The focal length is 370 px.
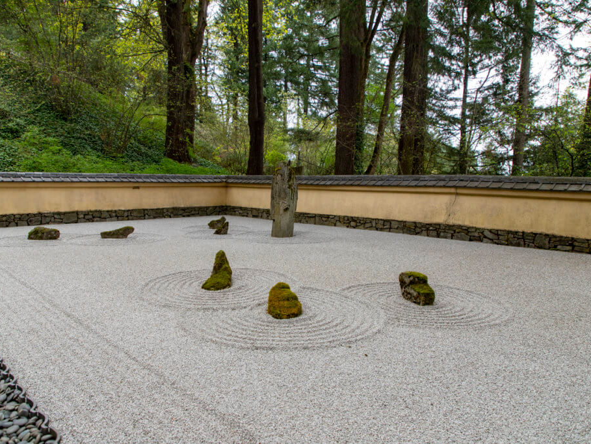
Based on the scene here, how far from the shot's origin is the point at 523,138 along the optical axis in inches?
324

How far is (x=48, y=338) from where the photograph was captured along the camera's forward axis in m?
2.35

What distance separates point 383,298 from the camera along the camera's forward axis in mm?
3340

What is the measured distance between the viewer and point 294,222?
369 inches

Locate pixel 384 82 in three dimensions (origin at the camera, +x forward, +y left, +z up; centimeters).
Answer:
(1785, -421, 661)

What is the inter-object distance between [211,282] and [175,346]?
1.21 metres

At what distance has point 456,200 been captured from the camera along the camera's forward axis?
6.90 meters

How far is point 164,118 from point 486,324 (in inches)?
562

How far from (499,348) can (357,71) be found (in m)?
9.01

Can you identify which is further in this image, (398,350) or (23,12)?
(23,12)

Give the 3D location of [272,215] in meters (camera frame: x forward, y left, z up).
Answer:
(6.90, 0.43, 0.13)

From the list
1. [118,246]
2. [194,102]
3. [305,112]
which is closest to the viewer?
[118,246]

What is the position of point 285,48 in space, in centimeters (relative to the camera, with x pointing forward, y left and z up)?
(1577, 42, 732)

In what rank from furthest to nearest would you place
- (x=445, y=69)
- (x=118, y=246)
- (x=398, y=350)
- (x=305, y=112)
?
(x=305, y=112) → (x=445, y=69) → (x=118, y=246) → (x=398, y=350)

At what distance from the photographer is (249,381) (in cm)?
192

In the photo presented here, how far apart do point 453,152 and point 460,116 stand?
0.86 meters

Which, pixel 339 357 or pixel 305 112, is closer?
pixel 339 357

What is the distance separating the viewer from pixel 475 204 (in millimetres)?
6686

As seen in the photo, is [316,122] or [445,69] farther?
[316,122]

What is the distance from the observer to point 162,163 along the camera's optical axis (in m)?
12.2

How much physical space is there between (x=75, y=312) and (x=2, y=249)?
3275 millimetres

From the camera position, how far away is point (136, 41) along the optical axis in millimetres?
14066

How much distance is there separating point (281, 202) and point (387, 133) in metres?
7.54
